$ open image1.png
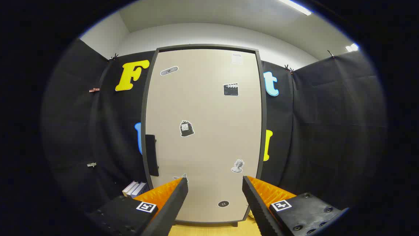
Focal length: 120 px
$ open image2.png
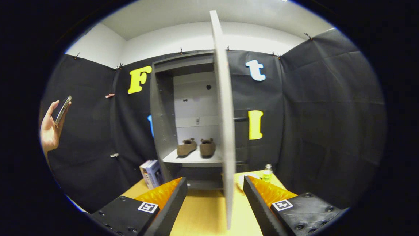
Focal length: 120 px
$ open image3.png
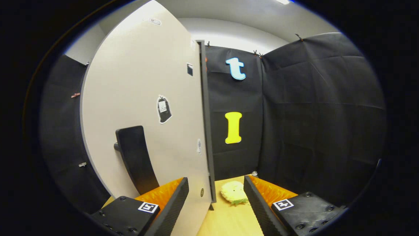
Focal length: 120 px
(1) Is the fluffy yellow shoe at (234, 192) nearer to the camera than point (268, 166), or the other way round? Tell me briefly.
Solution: That's the fluffy yellow shoe at (234, 192).
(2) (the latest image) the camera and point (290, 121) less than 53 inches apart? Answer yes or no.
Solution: Yes.
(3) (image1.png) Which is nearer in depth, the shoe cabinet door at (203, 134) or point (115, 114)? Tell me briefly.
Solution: Closer: the shoe cabinet door at (203, 134)
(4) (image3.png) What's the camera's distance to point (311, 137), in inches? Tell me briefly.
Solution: Depth: 22.6 inches.
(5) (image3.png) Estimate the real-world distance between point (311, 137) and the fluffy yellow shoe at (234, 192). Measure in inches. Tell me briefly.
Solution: Approximately 25.1 inches.
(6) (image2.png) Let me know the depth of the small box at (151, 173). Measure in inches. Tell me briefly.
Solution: Approximately 24.0 inches.
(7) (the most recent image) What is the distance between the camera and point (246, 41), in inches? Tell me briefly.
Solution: Looks like 38.4 inches.
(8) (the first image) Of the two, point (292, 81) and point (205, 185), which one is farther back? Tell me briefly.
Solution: I think point (292, 81).
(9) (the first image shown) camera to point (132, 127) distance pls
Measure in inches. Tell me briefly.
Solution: Close to 27.9 inches.
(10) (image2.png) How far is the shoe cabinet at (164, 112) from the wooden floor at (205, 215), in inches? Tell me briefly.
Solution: The distance is about 27.7 inches.
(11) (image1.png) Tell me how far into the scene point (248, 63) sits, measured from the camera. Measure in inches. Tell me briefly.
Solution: The camera is 13.2 inches from point (248, 63).
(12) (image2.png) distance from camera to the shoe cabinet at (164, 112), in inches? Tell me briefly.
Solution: Estimated at 27.0 inches.
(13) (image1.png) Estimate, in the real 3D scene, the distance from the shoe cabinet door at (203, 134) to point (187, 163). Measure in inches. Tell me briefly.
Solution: 4.0 inches
